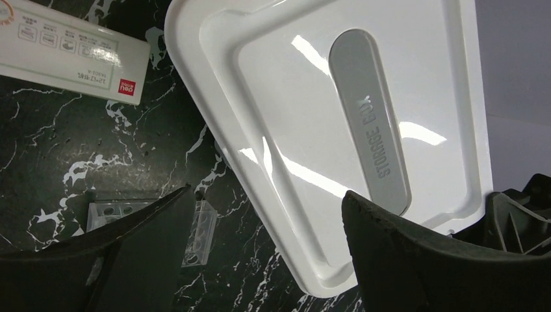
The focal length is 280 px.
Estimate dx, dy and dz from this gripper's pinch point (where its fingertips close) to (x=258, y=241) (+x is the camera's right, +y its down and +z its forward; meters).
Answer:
(-0.016, 0.115, 0.303)

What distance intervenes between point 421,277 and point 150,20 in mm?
300

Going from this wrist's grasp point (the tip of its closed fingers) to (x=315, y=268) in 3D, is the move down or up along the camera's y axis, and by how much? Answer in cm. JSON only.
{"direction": "down", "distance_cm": 8.3}

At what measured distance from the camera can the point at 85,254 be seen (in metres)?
0.06

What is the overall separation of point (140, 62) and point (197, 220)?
20.9 centimetres

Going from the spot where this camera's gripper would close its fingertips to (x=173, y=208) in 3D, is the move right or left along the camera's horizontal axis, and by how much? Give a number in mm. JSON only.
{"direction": "left", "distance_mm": 38}

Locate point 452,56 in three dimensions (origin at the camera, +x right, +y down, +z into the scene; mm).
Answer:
(159, -89, 243)

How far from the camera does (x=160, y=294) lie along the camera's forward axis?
104 millimetres

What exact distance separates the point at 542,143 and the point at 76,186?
3.374 ft

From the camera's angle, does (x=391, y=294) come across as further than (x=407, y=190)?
No

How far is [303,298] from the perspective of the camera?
58.4cm

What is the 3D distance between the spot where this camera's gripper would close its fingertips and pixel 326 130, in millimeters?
98

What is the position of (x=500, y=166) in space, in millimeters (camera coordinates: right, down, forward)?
(646, 20, 778)

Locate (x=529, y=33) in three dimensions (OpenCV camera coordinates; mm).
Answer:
(480, -232, 515)

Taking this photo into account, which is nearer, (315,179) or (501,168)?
(315,179)

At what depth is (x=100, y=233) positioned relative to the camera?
8.6 cm

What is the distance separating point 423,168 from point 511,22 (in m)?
0.46

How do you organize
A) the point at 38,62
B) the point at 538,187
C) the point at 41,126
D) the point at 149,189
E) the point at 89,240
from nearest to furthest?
the point at 89,240 < the point at 38,62 < the point at 41,126 < the point at 149,189 < the point at 538,187

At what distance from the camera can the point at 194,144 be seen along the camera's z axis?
337 millimetres

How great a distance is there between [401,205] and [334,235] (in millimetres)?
72

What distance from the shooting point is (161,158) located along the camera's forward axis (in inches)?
12.55

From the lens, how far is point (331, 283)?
267 mm

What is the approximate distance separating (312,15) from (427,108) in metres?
0.14

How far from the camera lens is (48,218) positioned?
0.891 ft

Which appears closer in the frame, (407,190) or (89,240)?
(89,240)

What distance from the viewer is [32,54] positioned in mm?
203

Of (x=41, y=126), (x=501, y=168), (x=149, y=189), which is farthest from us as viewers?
(x=501, y=168)
